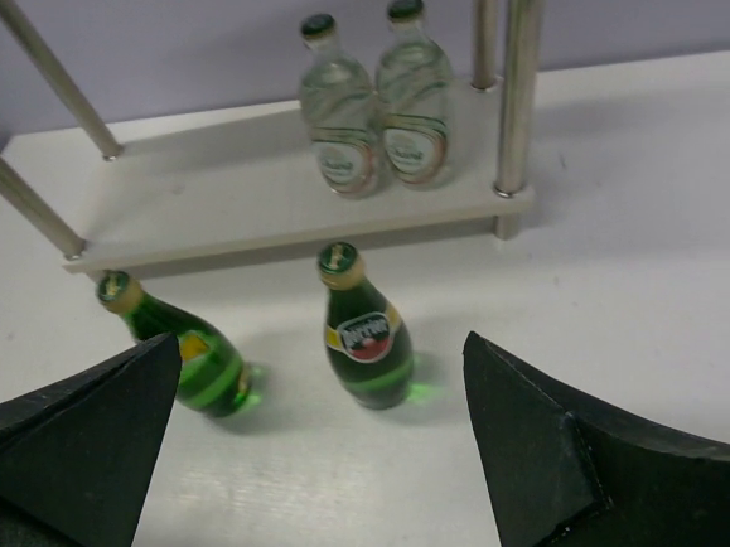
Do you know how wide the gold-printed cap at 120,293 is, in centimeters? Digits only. 2.9
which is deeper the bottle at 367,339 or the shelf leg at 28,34 shelf leg
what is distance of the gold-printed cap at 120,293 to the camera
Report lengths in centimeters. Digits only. 32.8
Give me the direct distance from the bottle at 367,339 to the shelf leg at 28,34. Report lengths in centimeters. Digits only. 47.8
